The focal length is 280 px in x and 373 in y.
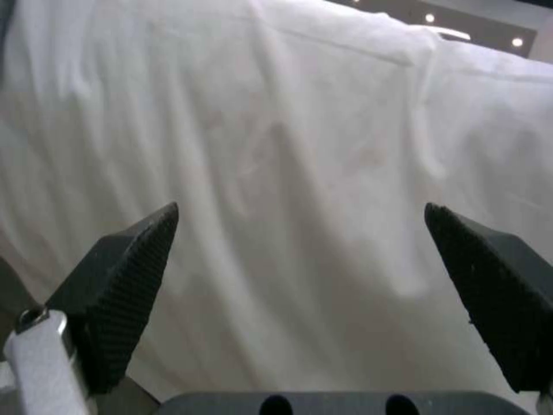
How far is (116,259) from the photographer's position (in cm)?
8.0

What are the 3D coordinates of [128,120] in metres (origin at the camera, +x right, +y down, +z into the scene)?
(-0.139, -0.062, 0.260)

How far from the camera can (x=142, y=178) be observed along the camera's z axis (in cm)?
25.8

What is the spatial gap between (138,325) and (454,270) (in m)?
0.113

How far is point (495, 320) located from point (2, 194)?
0.450 meters

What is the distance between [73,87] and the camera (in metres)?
0.271

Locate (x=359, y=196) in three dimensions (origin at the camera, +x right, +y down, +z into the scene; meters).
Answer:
(0.062, -0.007, 0.210)

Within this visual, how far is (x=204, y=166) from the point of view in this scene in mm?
244

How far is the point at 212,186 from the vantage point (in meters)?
0.242

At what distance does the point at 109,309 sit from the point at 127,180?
0.216 m

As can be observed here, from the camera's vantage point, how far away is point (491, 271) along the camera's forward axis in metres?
0.085

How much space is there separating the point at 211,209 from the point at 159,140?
0.229 ft

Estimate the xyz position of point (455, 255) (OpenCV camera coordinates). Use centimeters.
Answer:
(6.6, 1.3, 10.2)

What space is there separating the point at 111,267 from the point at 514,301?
0.114 metres

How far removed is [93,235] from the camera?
0.287 m

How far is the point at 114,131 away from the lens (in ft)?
0.861

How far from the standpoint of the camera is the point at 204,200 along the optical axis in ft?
0.797
